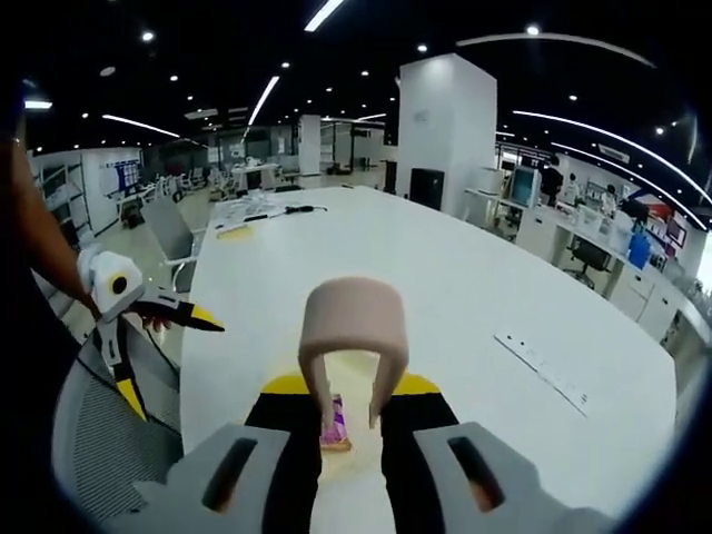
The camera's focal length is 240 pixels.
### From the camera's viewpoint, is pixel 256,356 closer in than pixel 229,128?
Yep

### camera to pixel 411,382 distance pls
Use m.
0.09 m

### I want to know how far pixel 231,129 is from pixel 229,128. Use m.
0.08 m

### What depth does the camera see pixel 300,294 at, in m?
0.53 m

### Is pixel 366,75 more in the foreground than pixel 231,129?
Yep

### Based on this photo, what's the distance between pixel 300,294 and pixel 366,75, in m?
4.49 m

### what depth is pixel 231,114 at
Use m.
4.98 m

